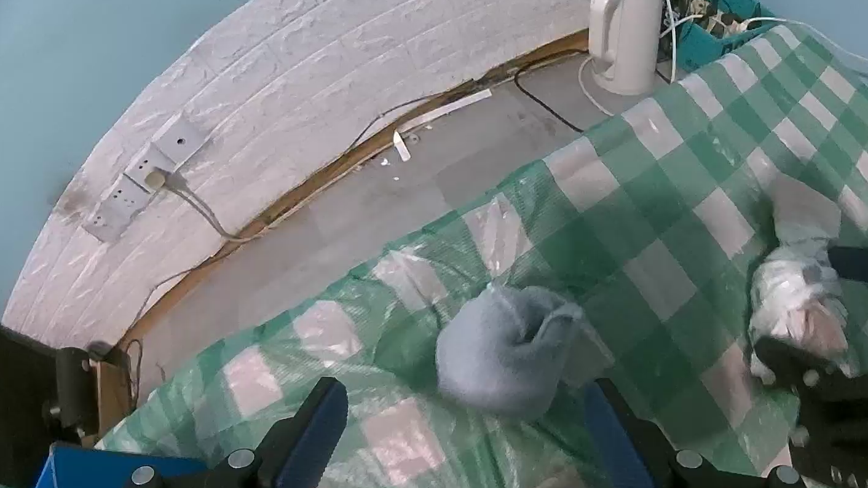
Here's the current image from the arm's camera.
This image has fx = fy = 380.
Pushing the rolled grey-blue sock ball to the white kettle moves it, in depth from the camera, farther
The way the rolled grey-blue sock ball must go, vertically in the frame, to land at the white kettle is up.
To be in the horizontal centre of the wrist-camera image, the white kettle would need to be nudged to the left.
